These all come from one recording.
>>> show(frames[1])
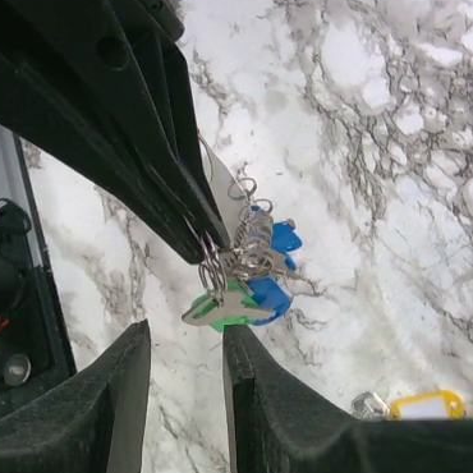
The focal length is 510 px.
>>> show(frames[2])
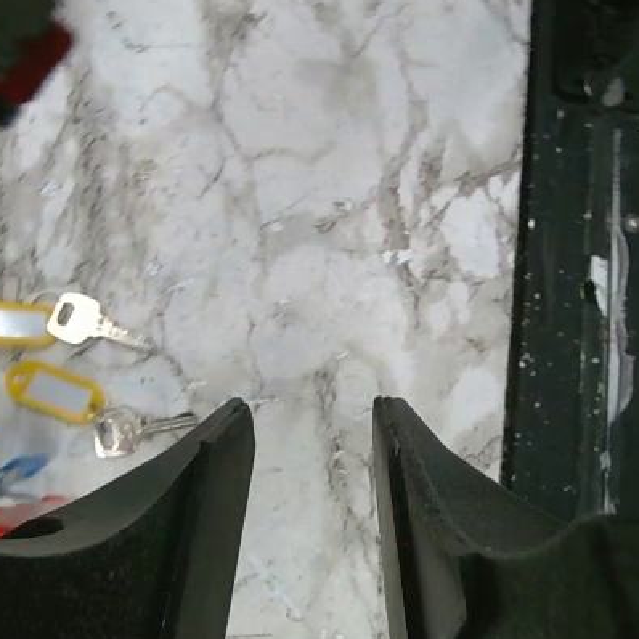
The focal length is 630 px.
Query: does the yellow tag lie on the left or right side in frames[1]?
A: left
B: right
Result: B
